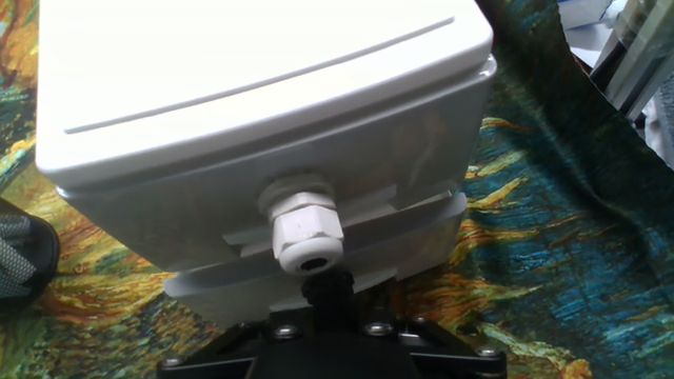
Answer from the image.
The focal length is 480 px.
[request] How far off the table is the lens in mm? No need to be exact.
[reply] 335
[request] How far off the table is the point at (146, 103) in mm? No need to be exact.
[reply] 202
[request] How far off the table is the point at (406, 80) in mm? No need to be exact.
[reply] 195
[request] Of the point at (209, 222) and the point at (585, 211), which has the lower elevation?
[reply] point at (585, 211)
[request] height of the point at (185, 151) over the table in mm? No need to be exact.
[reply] 196
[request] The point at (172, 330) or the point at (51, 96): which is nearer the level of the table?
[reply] point at (172, 330)
